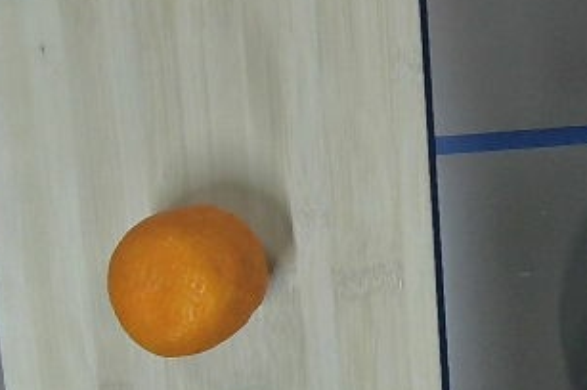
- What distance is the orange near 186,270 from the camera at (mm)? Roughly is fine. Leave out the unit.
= 417
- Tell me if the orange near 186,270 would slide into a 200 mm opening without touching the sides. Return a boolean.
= true
